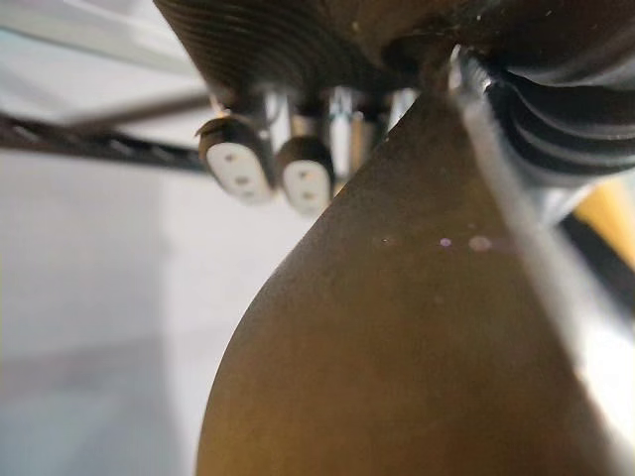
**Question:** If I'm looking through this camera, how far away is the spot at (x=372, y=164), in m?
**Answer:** I'd say 0.069 m.

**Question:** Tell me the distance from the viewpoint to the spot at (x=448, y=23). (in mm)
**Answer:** I'd estimate 56 mm.

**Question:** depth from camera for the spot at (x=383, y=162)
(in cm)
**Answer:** It's 6.6 cm away.

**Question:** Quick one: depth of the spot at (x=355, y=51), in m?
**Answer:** 0.067 m.

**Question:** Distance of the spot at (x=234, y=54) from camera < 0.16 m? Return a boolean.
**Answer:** true

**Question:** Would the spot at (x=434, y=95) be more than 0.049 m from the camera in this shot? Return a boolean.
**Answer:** true

